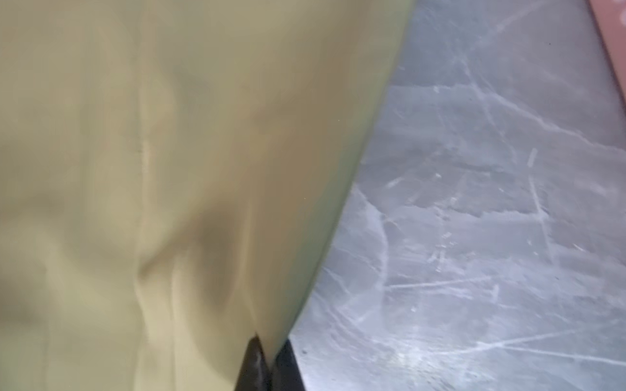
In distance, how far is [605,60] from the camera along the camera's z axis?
23.0cm

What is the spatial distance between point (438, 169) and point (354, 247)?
75 mm

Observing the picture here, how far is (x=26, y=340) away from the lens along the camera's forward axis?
0.224 meters

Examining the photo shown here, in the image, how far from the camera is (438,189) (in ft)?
0.756

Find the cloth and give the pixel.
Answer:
(143, 138)

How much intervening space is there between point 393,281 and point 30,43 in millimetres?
343

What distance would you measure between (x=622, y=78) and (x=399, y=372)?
0.708ft

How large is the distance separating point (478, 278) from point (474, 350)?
0.041 meters

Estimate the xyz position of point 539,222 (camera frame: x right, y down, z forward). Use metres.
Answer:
(0.140, 0.014, 0.226)

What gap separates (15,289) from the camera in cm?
22.7

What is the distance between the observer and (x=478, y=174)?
0.230 m

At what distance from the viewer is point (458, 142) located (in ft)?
0.761

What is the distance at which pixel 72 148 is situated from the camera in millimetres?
222

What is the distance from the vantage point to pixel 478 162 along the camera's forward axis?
0.756 feet

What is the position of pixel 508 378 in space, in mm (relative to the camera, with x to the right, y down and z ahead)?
(115, 101, 221)
